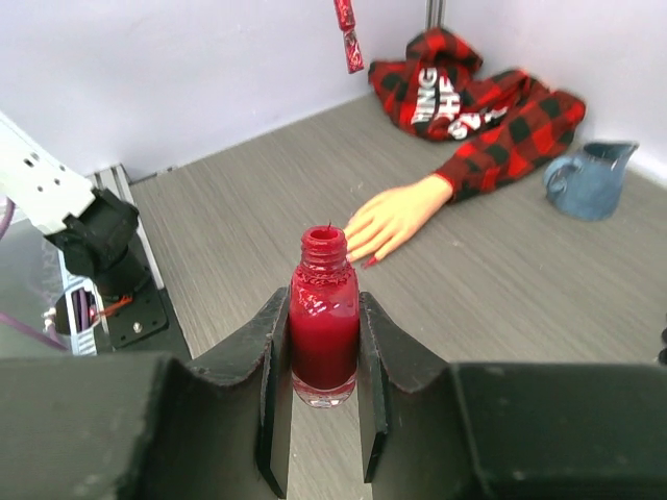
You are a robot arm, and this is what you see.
Q: Before the grasp: does the red polish bottle fit within a 3 centimetres grip aperture?
A: Yes
Q: Depth to the red polish bottle, please. In centimetres, please.
A: Its depth is about 10.9 centimetres.
